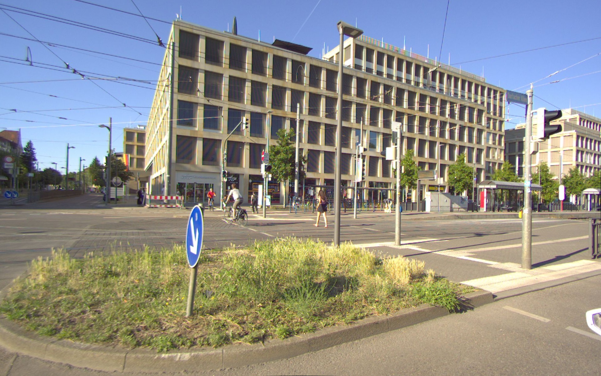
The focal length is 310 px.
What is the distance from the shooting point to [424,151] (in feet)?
175

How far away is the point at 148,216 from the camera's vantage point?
54.2 ft

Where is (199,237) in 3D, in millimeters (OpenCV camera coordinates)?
(-3326, 1449, 9924)

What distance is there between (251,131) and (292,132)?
7.34 m

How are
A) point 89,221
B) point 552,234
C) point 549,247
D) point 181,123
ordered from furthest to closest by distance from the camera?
1. point 181,123
2. point 89,221
3. point 552,234
4. point 549,247

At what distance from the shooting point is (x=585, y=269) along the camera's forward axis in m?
6.07

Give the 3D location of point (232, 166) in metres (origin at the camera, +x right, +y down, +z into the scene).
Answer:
(-8.32, -2.69, 36.66)

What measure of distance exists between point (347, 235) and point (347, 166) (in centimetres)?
3500

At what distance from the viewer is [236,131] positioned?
37.2 m

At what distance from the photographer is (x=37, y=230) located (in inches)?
417

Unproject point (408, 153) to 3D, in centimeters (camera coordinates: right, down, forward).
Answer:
(1456, -490, 4222)

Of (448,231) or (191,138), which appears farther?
(191,138)

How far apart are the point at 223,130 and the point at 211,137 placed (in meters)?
1.68

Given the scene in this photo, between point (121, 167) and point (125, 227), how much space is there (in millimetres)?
27871

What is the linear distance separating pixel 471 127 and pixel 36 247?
67068 mm

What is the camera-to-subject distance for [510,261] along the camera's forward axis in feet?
22.0

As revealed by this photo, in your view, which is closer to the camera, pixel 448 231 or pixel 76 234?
pixel 76 234

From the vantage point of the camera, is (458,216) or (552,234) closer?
(552,234)

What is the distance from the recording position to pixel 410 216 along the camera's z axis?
20277mm

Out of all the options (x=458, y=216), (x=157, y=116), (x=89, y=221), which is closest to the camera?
(x=89, y=221)

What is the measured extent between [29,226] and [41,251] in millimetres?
6330

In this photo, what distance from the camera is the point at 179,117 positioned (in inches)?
1339

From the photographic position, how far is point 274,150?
106ft
